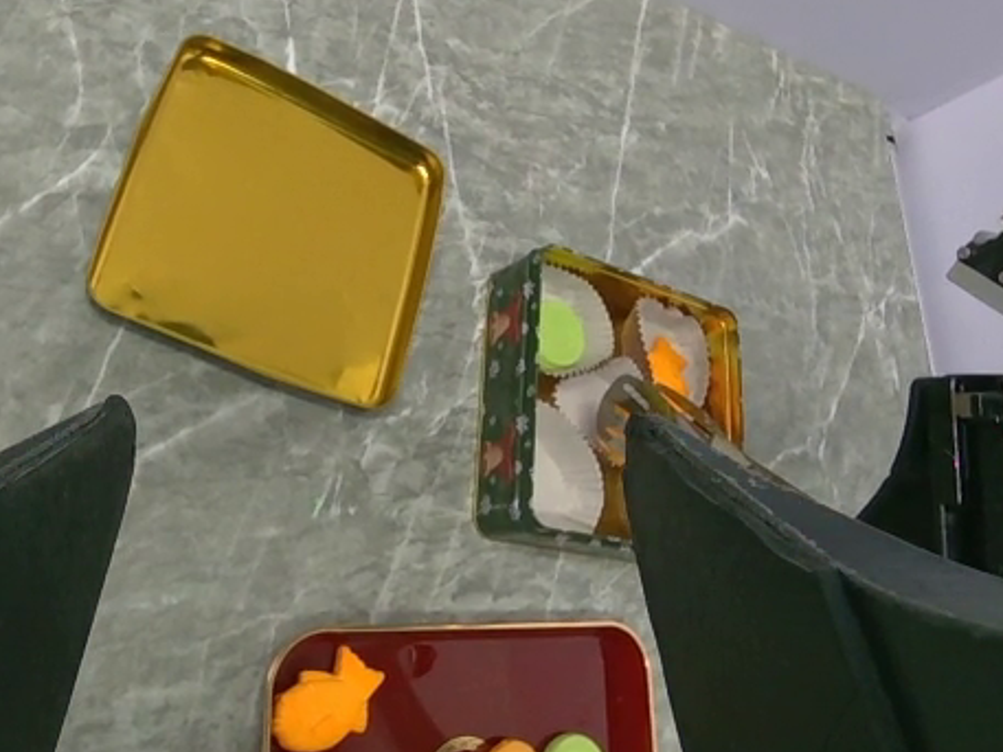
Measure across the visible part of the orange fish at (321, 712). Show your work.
Actual size: about 5.4 cm
Opposite edges: (286, 748), (367, 667)
Size in the image = sqrt((367 - 286)^2 + (748 - 667)^2) = 115 px
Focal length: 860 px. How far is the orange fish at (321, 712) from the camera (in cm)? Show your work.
Depth = focal length * actual size / size in the image = 860 * 5.4 / 115 = 40.4 cm
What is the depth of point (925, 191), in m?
0.881
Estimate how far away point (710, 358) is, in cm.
59.2
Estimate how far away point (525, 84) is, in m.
0.617
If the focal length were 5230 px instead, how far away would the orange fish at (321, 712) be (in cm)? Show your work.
Depth = focal length * actual size / size in the image = 5230 * 5.4 / 115 = 245.6 cm
